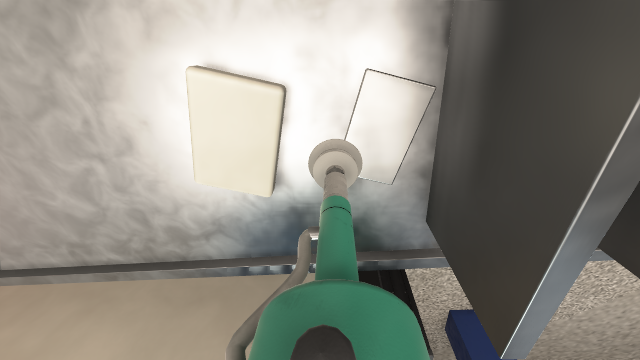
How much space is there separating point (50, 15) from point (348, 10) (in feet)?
1.25

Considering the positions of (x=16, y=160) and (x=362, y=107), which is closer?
(x=362, y=107)

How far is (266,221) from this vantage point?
0.45 metres

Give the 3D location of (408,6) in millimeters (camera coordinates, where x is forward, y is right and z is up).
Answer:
(272, 105, 206)

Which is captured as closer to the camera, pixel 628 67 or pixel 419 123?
pixel 628 67

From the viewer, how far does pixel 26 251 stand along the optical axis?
1.726 ft

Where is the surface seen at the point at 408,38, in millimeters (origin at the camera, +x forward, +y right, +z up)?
(287, 111, 178)

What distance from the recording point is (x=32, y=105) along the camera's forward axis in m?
0.35

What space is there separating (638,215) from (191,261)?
0.73 metres

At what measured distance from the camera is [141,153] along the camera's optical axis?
0.39 meters

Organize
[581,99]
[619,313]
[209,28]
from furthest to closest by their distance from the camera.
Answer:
[619,313]
[209,28]
[581,99]

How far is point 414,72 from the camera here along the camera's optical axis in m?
0.31

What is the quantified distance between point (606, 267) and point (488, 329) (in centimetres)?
232.5

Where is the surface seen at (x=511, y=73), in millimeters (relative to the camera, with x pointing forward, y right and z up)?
(189, 158, 88)

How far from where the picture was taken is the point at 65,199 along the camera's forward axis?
444 millimetres

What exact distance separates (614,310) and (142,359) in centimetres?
333.3

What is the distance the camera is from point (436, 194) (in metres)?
0.36

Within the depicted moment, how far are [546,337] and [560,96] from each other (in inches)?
121.12

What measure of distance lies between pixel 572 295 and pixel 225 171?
106.10 inches

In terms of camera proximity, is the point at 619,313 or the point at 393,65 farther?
the point at 619,313

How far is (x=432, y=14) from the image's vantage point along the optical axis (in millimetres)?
274

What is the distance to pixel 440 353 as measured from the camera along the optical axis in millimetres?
2299

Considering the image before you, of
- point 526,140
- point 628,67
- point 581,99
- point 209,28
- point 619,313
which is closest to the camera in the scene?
point 628,67
